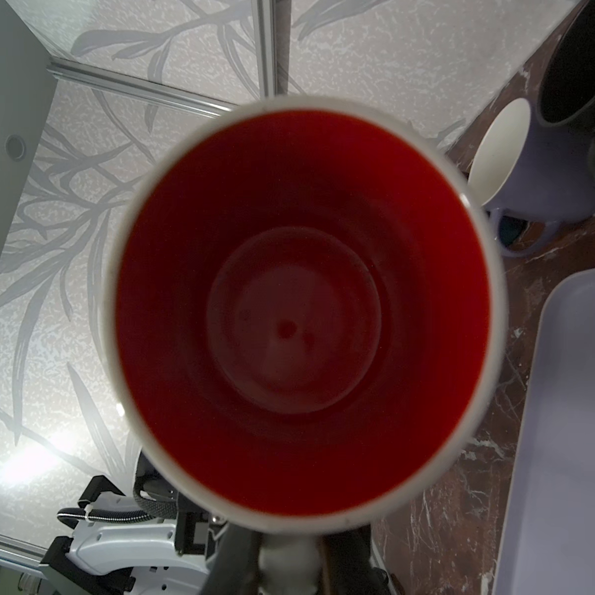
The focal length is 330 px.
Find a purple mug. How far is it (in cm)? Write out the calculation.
Pixel: (528, 178)
Opposite edges: (498, 114), (562, 223)
Span in pixels = sqrt((562 - 498)^2 + (223 - 114)^2) = 126 px
True span: about 11.2 cm
Depth = focal length * true span / span in pixels = 330 * 11.2 / 126 = 29.3 cm
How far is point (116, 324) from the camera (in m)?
0.073
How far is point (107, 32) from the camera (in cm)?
68.2
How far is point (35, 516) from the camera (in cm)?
75.0
